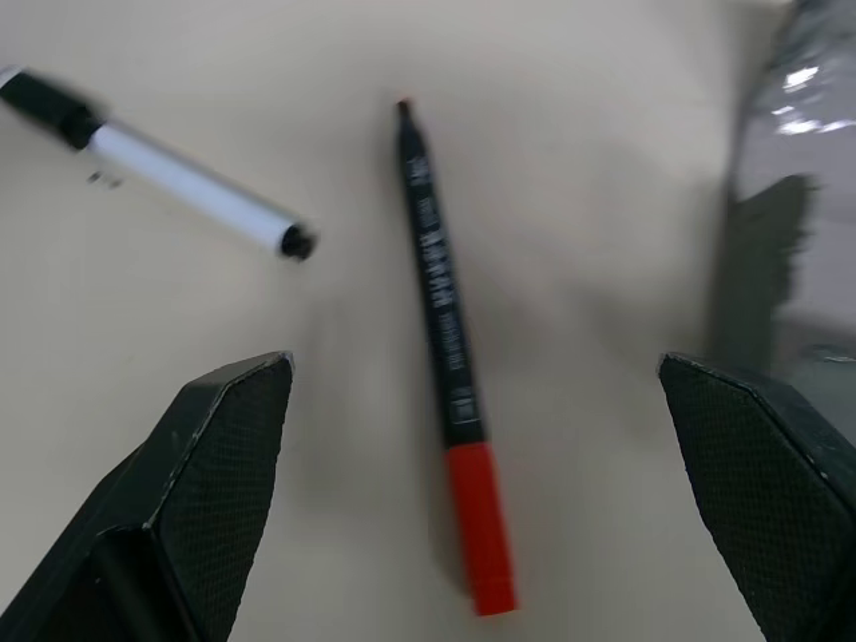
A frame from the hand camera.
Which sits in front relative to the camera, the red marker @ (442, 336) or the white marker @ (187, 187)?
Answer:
the red marker
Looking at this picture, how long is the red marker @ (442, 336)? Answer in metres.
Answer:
roughly 0.132m
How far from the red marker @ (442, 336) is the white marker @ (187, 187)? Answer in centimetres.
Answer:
roughly 8.4cm
